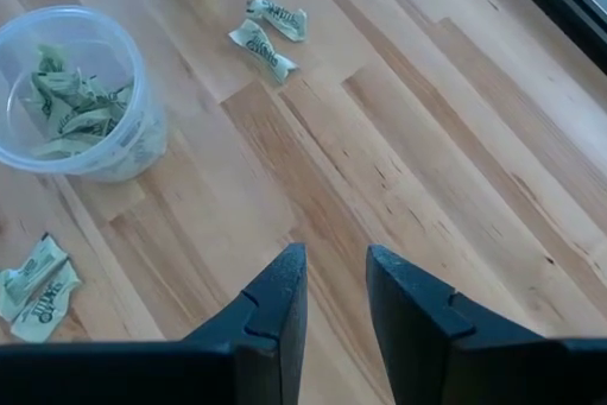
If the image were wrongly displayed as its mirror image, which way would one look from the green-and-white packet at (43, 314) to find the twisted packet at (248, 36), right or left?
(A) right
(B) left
B
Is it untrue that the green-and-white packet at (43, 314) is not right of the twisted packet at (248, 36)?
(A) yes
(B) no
B
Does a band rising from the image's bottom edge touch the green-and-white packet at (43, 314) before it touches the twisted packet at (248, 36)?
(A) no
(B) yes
B
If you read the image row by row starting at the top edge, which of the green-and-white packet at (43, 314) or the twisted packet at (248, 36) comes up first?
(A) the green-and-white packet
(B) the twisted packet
B
